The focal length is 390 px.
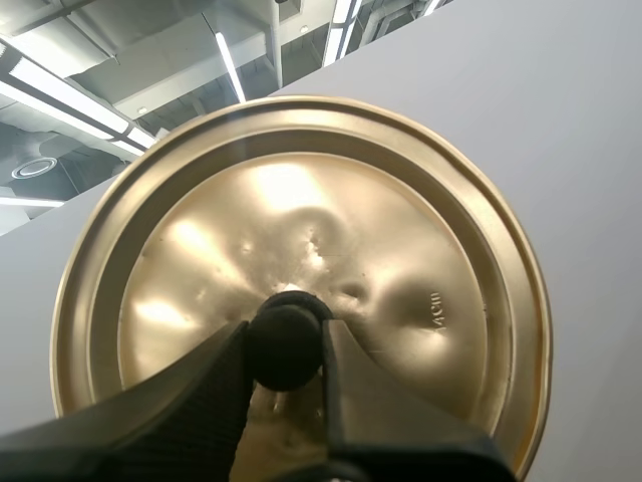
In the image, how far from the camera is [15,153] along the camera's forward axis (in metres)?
1.687

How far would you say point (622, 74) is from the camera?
40.8 cm

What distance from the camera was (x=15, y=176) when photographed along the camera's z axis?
168.8 cm

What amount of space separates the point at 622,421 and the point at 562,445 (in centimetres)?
6.4

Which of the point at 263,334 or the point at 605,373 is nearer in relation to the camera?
the point at 263,334

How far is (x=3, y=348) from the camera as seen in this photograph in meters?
0.364

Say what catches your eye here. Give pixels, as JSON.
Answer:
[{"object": "lid", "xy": [300, 222]}]

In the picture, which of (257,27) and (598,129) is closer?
(598,129)

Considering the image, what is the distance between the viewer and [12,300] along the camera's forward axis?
36.2cm

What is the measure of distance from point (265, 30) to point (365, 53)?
139.9 centimetres

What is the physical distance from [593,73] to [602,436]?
0.369 meters

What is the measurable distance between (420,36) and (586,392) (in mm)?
395

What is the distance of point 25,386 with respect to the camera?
36.7cm

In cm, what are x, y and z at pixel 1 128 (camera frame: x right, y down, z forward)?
(-139.2, -46.0, 166.5)

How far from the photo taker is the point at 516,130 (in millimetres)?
403

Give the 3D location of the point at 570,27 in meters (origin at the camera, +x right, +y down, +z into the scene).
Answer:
(0.256, -0.218, 0.406)

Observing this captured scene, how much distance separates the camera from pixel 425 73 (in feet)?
1.307

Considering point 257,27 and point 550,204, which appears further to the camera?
point 257,27
